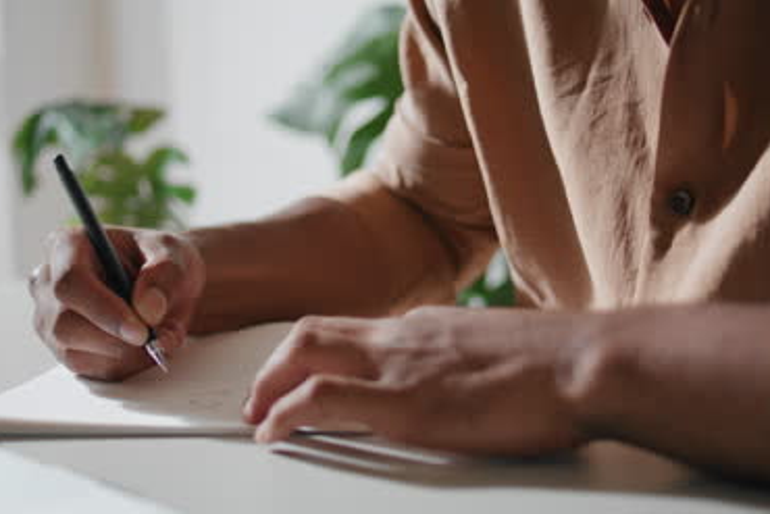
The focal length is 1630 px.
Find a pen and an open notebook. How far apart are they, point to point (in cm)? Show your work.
Pen: pixel (105, 252), depth ≈ 95.5 cm
Open notebook: pixel (140, 398), depth ≈ 89.2 cm
Gap in the image plane ≈ 8.5 cm
Depth gap = 95.5 − 89.2 = 6.3 cm
Straight-line distance = √(gap in the image plane² + depth gap²) = √(8.5² + 6.3²) = 10.6 cm
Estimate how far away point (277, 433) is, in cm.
79.8
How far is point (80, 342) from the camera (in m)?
0.933
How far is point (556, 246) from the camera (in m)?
1.122
